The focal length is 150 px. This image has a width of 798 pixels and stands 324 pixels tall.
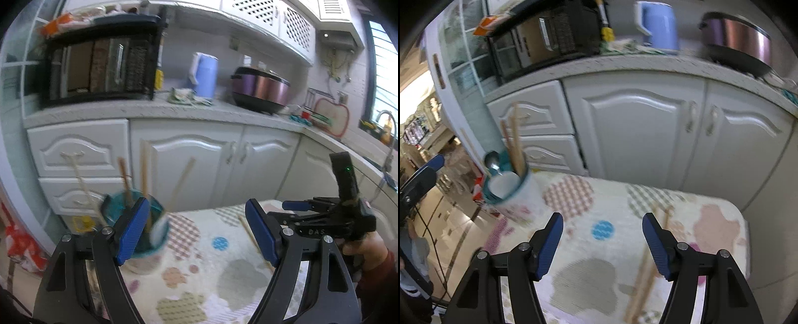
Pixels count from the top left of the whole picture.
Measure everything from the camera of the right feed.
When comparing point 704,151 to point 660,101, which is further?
point 704,151

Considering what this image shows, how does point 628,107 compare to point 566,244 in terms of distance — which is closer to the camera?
point 566,244

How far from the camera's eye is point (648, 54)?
0.32 m

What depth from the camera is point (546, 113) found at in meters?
0.52

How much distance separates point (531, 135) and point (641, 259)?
2.104 ft

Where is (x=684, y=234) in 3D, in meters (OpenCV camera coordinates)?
(0.159, 0.109, 0.245)

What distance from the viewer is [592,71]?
35.9 centimetres

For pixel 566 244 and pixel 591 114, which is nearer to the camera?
pixel 566 244

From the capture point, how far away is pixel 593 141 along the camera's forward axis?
23.06 inches

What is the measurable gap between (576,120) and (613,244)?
1.452 feet

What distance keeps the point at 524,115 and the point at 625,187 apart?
1.649 ft

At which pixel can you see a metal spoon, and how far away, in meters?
[493, 161], 0.269 meters

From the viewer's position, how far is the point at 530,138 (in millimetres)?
631

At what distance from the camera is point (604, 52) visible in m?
0.35

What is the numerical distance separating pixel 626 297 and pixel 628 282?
2.7cm

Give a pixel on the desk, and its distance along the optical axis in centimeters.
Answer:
[721, 224], 23.3 centimeters

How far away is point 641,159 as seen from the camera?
577 millimetres

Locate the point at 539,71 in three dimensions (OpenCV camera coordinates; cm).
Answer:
(-20.3, -35.1, 39.4)

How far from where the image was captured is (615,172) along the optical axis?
0.68 m
